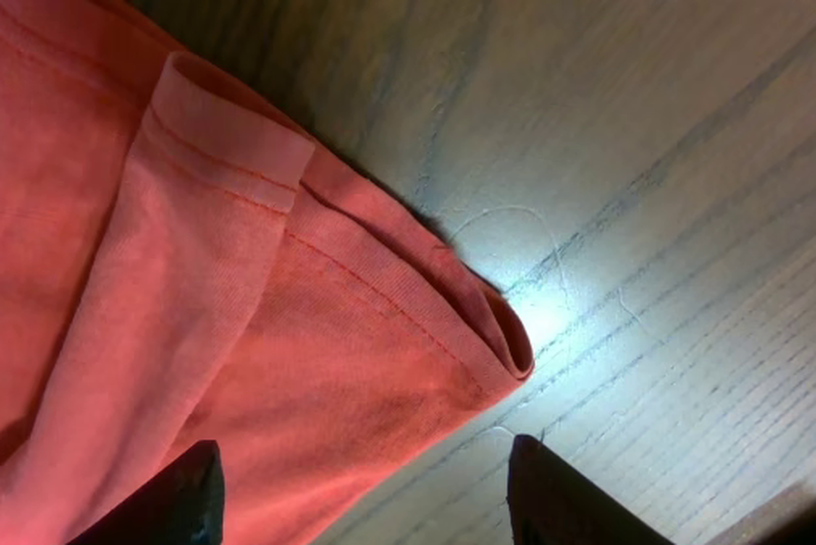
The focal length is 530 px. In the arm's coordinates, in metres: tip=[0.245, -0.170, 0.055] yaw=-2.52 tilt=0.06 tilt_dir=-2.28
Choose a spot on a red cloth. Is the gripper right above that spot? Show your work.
Red cloth: at (146, 285)
Where the gripper would land: (349, 320)
Error right in the picture ~ -0.055 m
Error up in the picture ~ 0.015 m
Picture right, in the arm's axes = (cos(yaw), sin(yaw)) = (cos(-2.52), sin(-2.52)) = (-0.813, -0.582)
Picture up, in the arm's axes = (-sin(yaw), cos(yaw)) = (0.582, -0.813)
Move = error right * picture right + error up * picture up = -0.055 * (-0.813, -0.582) + 0.015 * (0.582, -0.813) = (0.053, 0.020) m
Goal = tip + move = (0.245, -0.170) + (0.053, 0.020) = (0.298, -0.150) m
Length of the move = sqrt(0.053**2 + 0.020**2) = 0.057 m
Lined up (within 0.02 m)? 0.057 >= 0.02, so no
